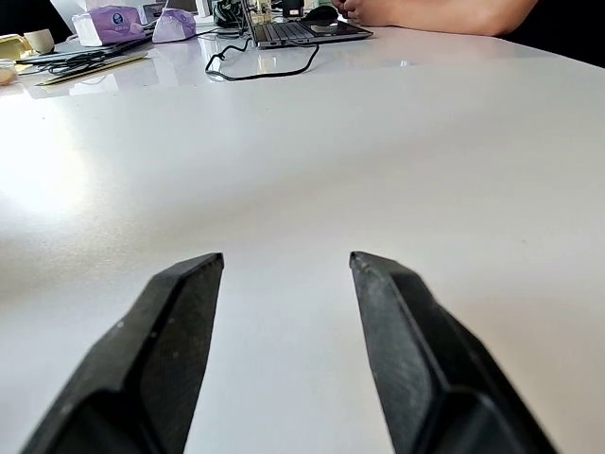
Operator: What is the true 3D distance from the surface at (320,102) to the surface at (150,288), in centimetres? Roughly is fine.
Robot: I get 30 centimetres.
Operator: The surface at (286,244) is less than 8 centimetres from camera, true? Answer yes or no.
Robot: No
Operator: depth from camera for the surface at (511,29)
(Unit: centimetres) Roughly is fine.
Robot: Roughly 53 centimetres.
